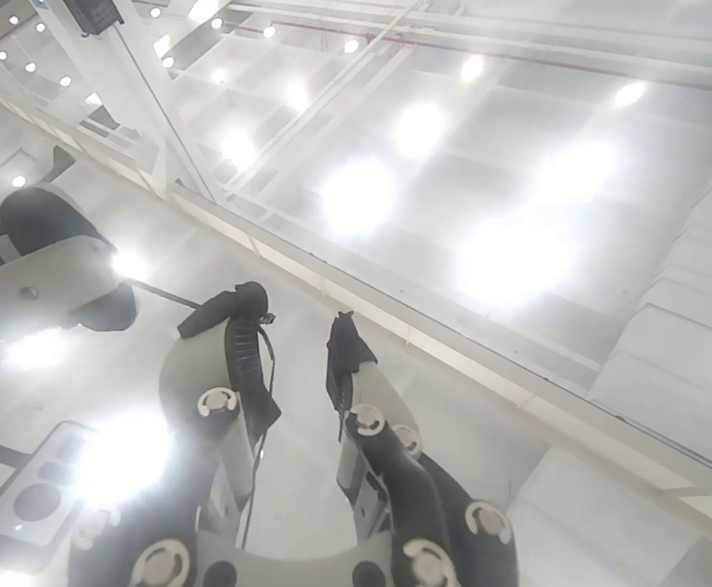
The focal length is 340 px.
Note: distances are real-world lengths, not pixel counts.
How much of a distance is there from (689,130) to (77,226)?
6010 mm

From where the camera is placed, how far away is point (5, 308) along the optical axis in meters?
0.100

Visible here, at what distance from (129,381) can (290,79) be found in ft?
17.844

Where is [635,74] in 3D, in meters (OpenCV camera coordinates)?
(3.122, -2.444, 4.908)

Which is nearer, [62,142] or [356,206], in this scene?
[356,206]

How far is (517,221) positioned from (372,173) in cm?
192.8

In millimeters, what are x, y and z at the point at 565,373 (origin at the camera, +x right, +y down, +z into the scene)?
(2227, 928, 4095)

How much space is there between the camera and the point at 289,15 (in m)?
6.334

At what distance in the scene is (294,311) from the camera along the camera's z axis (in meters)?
4.949

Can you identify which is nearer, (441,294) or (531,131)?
(441,294)

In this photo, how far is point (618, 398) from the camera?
3.853 meters

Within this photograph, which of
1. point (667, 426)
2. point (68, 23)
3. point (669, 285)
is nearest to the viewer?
point (667, 426)

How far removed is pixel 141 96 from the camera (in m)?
5.466

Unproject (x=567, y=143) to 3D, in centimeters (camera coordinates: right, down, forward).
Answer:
(241.8, -169.9, 480.3)

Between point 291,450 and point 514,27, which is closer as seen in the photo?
point 291,450

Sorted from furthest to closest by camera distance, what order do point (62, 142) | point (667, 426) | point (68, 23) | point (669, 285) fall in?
point (62, 142) > point (68, 23) > point (669, 285) > point (667, 426)

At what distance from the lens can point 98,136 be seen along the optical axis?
5731mm

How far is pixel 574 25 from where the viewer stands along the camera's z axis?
5.165 meters

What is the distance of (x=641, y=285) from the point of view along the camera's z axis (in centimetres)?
422.8

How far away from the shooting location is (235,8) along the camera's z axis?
6.664m

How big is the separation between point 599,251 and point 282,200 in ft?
13.109

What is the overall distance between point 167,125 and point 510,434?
6893mm

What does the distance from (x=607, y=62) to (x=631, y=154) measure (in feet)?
3.981
